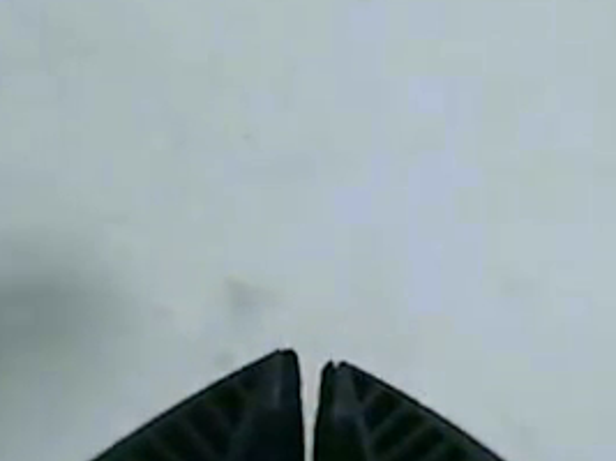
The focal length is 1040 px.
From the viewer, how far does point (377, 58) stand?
0.17 m

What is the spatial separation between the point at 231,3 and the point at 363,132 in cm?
3.1

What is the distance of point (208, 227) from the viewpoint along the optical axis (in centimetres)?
17.0

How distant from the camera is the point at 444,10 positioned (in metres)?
0.18

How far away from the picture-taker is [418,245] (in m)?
0.18

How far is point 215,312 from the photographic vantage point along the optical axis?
17.4 centimetres

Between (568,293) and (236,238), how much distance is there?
0.220 feet

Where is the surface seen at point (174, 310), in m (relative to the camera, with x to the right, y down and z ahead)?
(-0.022, 0.013, 0.172)

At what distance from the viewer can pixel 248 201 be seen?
0.17 meters

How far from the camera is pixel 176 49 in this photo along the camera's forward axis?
163mm

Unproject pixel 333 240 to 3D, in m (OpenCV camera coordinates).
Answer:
(0.004, 0.002, 0.178)

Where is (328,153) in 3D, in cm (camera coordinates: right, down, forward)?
(0.3, -1.3, 17.5)

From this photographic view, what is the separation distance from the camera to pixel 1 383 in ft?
0.55

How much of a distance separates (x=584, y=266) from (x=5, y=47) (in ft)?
0.36

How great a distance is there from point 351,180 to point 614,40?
0.181ft

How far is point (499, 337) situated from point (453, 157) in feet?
0.12

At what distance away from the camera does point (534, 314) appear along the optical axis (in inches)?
7.73
